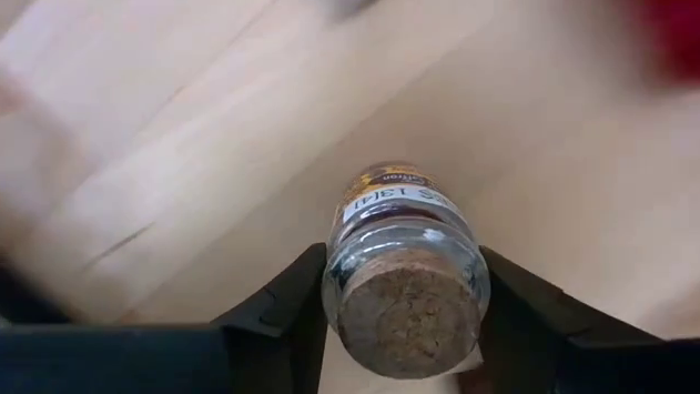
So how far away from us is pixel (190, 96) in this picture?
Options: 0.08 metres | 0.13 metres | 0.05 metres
0.13 metres

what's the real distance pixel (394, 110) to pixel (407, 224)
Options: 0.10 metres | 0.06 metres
0.06 metres

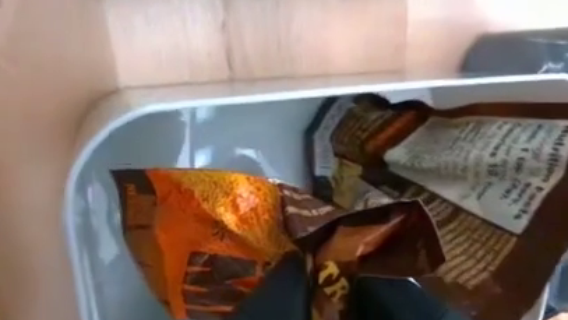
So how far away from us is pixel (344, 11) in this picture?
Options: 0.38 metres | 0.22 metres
0.22 metres

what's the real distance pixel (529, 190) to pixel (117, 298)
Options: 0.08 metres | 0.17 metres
0.17 metres

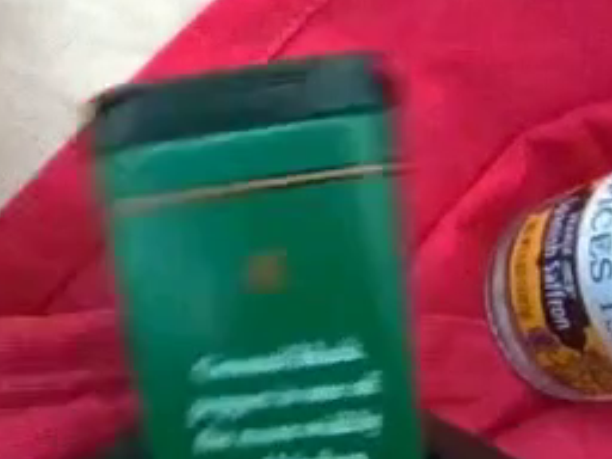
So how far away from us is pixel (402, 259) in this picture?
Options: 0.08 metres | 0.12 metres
0.08 metres

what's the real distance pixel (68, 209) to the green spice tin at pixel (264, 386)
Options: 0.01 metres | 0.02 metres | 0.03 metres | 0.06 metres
0.06 metres

